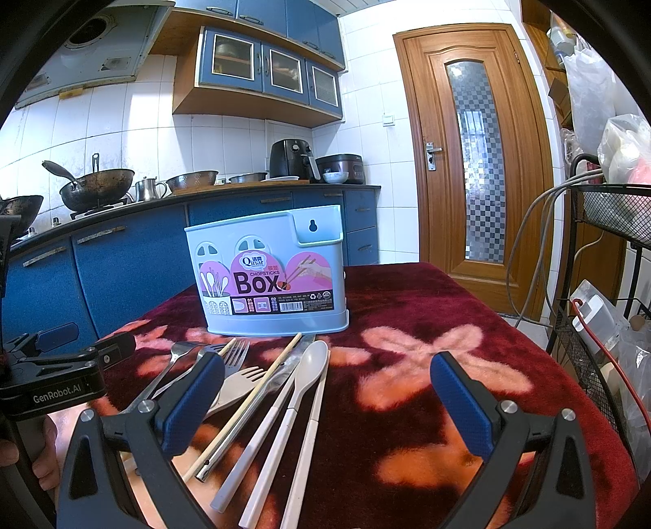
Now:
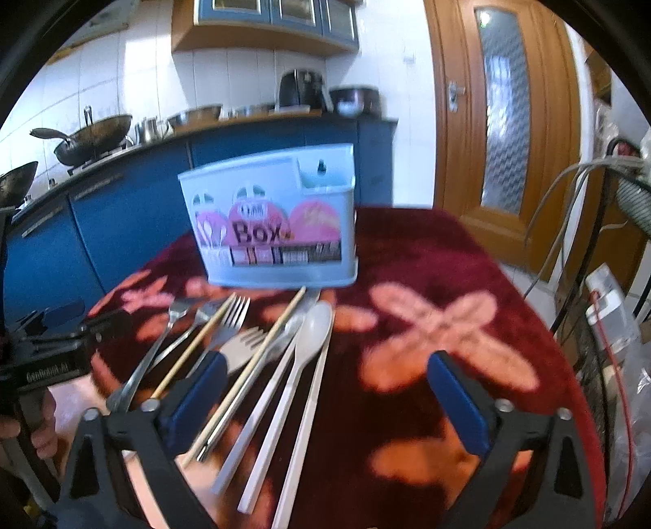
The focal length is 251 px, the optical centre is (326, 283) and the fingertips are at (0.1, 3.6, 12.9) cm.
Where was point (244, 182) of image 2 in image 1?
[246, 235]
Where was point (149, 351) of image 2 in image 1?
[150, 384]
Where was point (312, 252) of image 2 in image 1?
[306, 302]
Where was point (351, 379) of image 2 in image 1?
[349, 403]
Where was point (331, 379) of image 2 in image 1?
[330, 405]
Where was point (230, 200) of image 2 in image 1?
[232, 252]
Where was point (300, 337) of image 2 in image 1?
[299, 370]
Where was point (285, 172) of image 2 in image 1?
[282, 225]
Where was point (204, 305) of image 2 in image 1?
[205, 348]
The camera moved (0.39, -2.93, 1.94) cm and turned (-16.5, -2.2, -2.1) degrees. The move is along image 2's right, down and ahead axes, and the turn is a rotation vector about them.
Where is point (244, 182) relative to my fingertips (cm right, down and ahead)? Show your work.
In image 1: (246, 235)
Lens distortion: too large to triangulate
Estimated depth ~ 21.2 cm
Right of the camera ~ -7.6 cm
Down from the camera ~ -9.4 cm
From the fingertips = (right, down, depth) - fingertips = (-7.6, -9.4, 21.2) - (0.1, 3.6, 12.9) = (-7.7, -13.0, 8.3) cm
Between the fingers? no
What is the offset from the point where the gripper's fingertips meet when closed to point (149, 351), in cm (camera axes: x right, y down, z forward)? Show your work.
In image 1: (150, 384)
Lens distortion: too large to triangulate
Estimated depth ~ 18.0 cm
Right of the camera ~ -16.0 cm
Down from the camera ~ 6.2 cm
From the fingertips = (right, down, depth) - fingertips = (-16.0, 6.2, 18.0) - (0.1, 3.6, 12.9) = (-16.1, 2.6, 5.1) cm
Between the fingers? no
